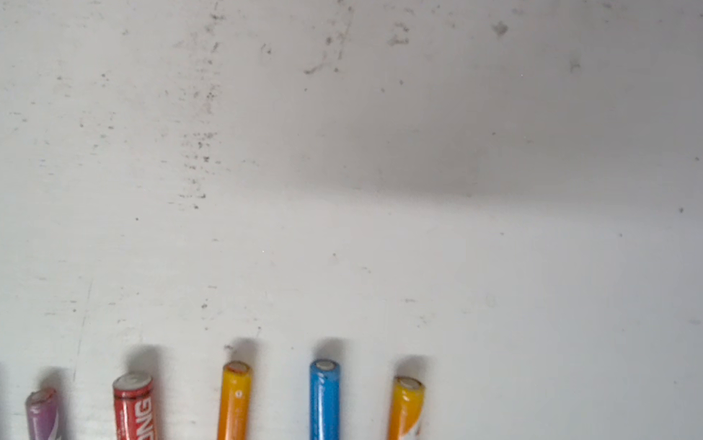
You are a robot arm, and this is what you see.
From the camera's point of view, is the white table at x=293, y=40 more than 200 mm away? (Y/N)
N
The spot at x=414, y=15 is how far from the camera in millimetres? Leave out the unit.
158
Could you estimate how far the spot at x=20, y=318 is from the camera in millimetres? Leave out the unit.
146
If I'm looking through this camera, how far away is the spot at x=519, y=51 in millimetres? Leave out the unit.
164
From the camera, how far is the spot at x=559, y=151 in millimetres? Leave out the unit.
170
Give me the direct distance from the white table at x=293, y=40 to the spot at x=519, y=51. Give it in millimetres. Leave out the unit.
69
